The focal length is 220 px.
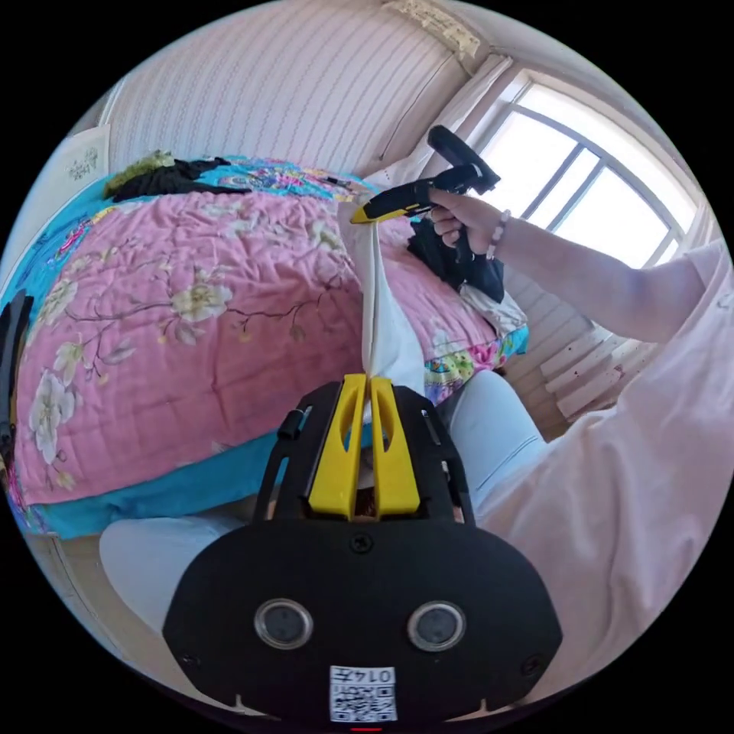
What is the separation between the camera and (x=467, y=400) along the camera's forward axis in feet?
1.607

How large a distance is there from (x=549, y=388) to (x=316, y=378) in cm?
180.5

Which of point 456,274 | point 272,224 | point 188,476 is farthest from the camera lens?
point 456,274

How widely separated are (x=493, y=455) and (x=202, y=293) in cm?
55.3

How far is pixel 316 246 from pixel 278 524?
24.66 inches

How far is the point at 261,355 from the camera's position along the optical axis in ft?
0.915

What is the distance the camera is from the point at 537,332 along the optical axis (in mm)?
1432

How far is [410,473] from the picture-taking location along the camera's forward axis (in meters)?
0.069

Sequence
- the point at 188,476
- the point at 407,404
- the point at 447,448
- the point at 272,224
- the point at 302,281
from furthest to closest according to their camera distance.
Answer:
the point at 272,224 > the point at 302,281 > the point at 188,476 > the point at 407,404 > the point at 447,448

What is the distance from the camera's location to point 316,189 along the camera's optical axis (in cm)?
86.8

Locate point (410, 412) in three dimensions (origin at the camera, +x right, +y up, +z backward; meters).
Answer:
(0.018, -0.017, -0.094)

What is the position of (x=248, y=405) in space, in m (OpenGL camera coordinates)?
(-0.154, -0.040, -0.247)

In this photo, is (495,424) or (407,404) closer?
(407,404)

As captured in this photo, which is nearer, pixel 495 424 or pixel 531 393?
pixel 495 424

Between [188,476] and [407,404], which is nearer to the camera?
[407,404]

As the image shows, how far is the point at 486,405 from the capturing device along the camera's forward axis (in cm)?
43.1

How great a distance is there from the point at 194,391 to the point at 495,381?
2.039ft

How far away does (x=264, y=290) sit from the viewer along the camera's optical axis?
33.8cm

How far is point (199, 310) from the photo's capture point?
0.858 ft

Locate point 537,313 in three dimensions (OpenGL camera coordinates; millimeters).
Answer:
(1356, 491, -1394)

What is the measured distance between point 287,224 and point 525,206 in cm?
212.5

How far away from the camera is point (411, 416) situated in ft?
0.302

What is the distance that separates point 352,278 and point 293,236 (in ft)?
0.758
